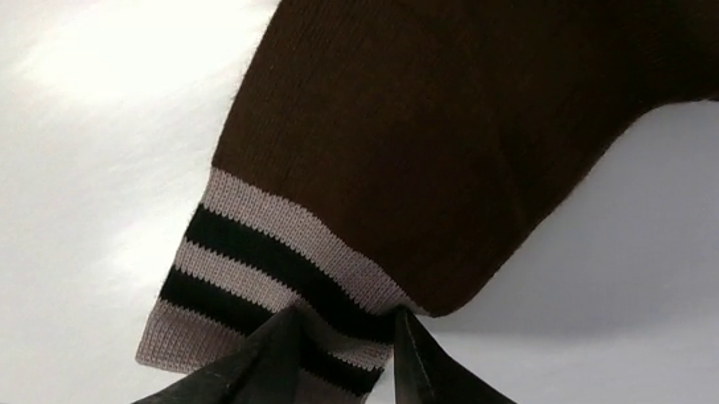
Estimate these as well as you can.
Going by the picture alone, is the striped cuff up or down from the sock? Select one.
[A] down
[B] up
A

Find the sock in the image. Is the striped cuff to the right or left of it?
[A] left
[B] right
A

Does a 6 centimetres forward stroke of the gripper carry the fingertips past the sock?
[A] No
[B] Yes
B

